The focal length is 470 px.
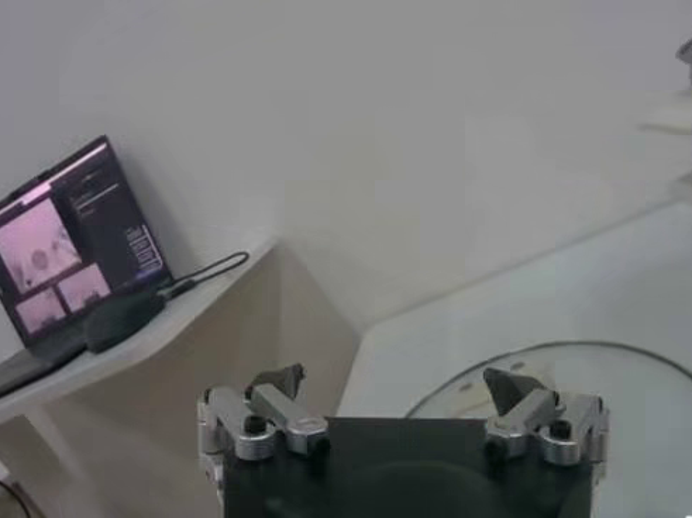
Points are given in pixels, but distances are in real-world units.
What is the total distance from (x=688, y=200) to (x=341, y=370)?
1.950ft

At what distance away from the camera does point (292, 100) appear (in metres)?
0.674

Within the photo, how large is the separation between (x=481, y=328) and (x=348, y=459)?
44.9 cm

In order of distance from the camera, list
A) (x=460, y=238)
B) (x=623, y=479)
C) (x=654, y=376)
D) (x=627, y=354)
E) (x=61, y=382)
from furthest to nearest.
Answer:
(x=460, y=238)
(x=61, y=382)
(x=627, y=354)
(x=654, y=376)
(x=623, y=479)

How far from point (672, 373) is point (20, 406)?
62.0 cm

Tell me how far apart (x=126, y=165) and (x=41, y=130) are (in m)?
0.153

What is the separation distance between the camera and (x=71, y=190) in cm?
77.7

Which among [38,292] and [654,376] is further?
[38,292]

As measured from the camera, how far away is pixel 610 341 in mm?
421

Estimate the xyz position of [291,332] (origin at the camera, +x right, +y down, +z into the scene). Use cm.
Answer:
(-9.2, 12.6, 80.0)

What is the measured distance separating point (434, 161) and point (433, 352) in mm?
269

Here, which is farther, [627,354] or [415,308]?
[415,308]

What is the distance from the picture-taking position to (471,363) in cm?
50.9

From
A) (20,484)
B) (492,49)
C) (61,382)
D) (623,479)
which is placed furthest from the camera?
(20,484)

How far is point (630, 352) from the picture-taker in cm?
39.4

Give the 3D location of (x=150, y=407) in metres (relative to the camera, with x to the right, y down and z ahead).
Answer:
(-0.380, 0.289, 0.925)

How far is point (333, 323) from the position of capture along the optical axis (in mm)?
776

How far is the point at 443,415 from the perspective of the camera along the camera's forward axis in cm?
44.3

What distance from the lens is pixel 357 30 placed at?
2.043 feet

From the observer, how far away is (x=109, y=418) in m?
0.960

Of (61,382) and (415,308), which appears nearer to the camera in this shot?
(61,382)

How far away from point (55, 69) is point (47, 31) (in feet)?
0.174

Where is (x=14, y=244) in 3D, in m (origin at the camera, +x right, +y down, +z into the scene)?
(-0.561, -0.025, 0.822)
